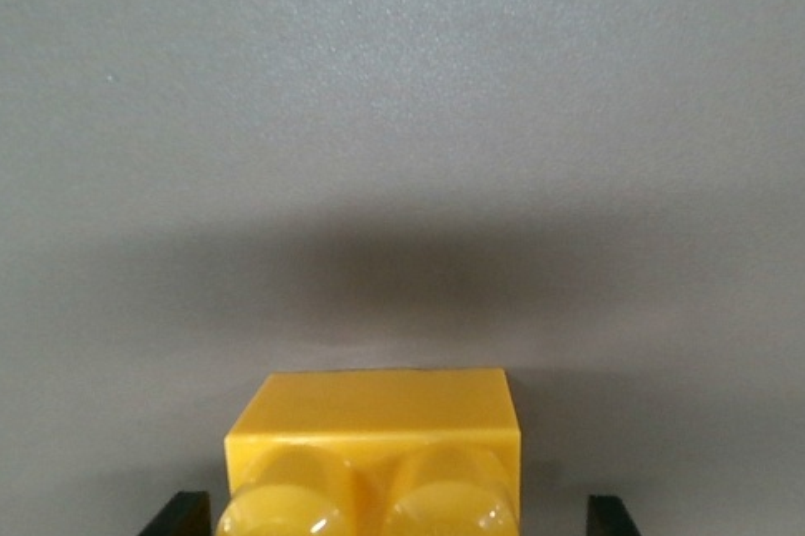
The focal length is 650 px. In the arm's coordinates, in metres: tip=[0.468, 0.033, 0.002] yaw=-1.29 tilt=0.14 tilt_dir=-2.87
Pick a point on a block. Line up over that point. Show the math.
Block: at (370, 485)
Spot straight below the gripper: (403, 486)
Gap right in the picture ≈ -0.005 m
Gap up in the picture ≈ 0.019 m
Picture right, in the arm's axes = (cos(yaw), sin(yaw)) = (cos(-1.29), sin(-1.29)) = (0.277, -0.961)
Picture up, in the arm's axes = (-sin(yaw), cos(yaw)) = (0.961, 0.277)
Move = gap right × picture right + gap up × picture up = -0.005 × (0.277, -0.961) + 0.019 × (0.961, 0.277) = (0.017, 0.010) m
Target = tip + move = (0.468, 0.033) + (0.017, 0.010) = (0.485, 0.043) m
Length of the move = √(0.017² + 0.010²) = 0.01972 m
Lined up already (within 0.02 m)? 0.01972 < 0.02, so yes
